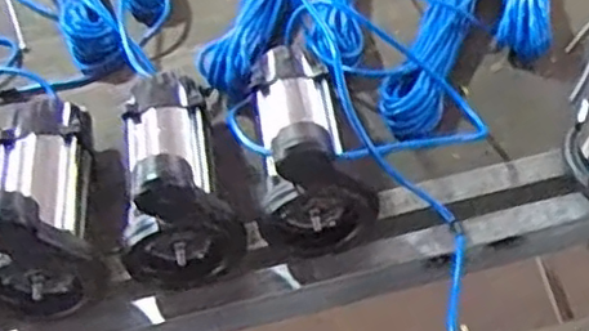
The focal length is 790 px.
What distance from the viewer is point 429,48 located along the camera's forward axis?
0.946 metres

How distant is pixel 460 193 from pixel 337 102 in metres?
0.186

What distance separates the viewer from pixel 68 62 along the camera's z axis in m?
1.087

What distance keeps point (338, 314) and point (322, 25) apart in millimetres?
839

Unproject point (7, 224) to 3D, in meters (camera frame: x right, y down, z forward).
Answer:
(-0.261, 0.055, 0.749)

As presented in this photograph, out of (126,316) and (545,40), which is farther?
(545,40)

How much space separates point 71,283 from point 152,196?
0.563 feet

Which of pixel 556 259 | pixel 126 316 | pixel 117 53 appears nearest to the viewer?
pixel 126 316

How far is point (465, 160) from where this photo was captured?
89.8 centimetres

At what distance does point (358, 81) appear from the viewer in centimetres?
95.6

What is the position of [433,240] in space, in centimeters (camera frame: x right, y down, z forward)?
(15.0, 8.1, 84.1)

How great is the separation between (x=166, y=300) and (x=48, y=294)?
117 millimetres

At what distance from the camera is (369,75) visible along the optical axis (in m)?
0.946

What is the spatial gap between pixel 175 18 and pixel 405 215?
45.6 centimetres

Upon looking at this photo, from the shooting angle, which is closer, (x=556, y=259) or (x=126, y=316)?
(x=126, y=316)

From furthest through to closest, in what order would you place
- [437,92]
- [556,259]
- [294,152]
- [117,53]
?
[556,259], [117,53], [437,92], [294,152]

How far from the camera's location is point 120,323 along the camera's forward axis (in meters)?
0.831

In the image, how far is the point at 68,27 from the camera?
1.081 m

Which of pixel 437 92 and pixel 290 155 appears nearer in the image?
pixel 290 155

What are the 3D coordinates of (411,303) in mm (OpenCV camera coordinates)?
(241, 284, 1600)

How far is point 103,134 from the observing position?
3.379 feet

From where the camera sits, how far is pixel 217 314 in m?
0.844

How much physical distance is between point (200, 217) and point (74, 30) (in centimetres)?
42.5
